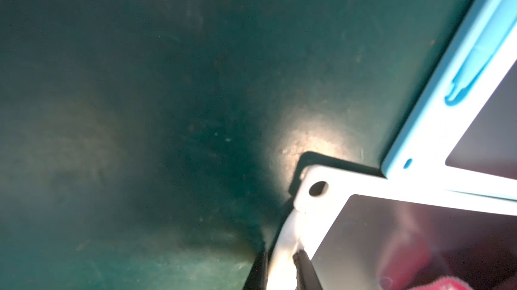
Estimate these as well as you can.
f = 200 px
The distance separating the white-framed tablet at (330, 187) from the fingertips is 3.7cm.
